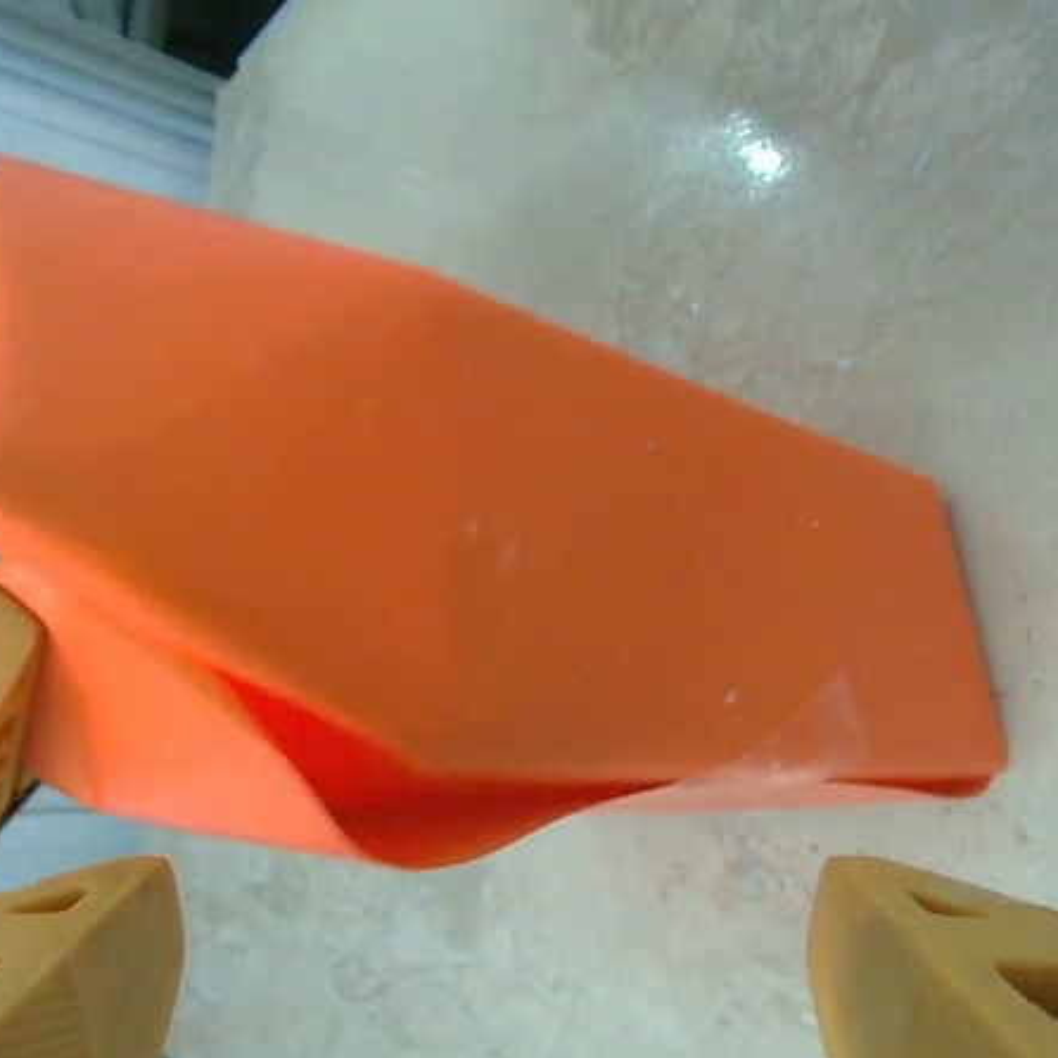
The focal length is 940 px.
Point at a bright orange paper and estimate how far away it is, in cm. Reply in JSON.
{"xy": [404, 580], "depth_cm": 12.8}
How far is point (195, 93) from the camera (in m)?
0.75
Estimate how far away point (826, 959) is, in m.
0.09
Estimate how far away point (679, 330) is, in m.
0.30
